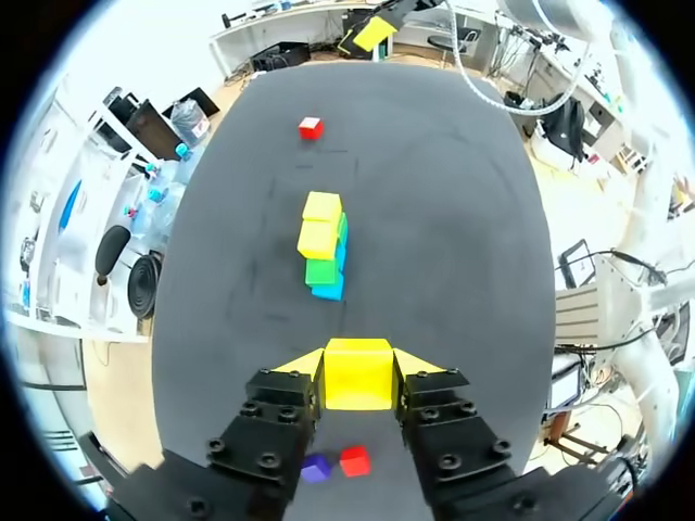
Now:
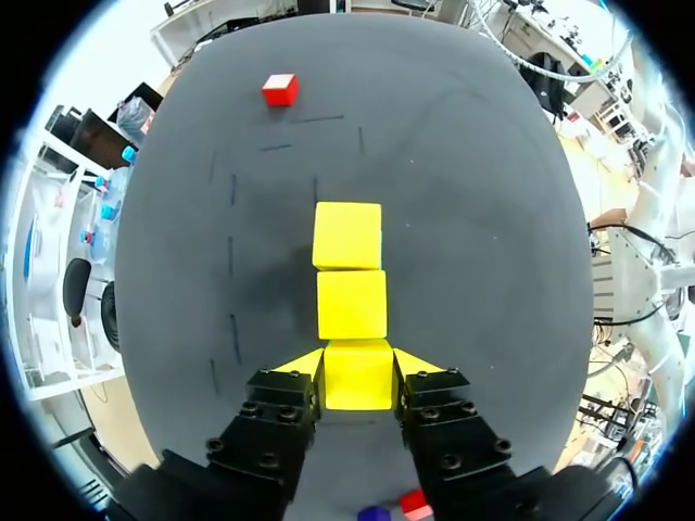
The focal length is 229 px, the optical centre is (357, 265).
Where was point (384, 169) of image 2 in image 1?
[369, 188]
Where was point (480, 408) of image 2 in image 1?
hidden
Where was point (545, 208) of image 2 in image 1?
[503, 224]
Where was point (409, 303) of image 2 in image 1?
[370, 274]
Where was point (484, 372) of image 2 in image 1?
[427, 342]
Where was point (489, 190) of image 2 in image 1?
[447, 206]
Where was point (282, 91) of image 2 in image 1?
[311, 130]
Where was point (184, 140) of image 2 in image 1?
[240, 151]
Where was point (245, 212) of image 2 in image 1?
[277, 205]
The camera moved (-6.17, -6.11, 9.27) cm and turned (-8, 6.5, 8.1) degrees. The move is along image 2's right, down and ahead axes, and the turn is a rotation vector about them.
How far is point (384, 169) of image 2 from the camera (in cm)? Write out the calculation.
Match in image 1: (369, 188)
Lens distortion: small
Without the rotation = (369, 188) rotated by (8, -6.5, -8.1) degrees = (329, 151)
Disparity in x = 329 - 384 = -55 px
Pixels from centre = 329 - 357 = -28 px
Depth = (focal length · move right - pixels from centre · move ahead) / disparity = (229 · (-6.17) - (-28) · 9.27) / (-55) = (-1412.93 - (-259.56)) / (-55) = -1153.37 / (-55) = 21.0 cm
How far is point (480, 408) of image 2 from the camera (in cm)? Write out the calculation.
Match in image 1: hidden, so can't triangulate
Estimated depth ≈ 17.8 cm
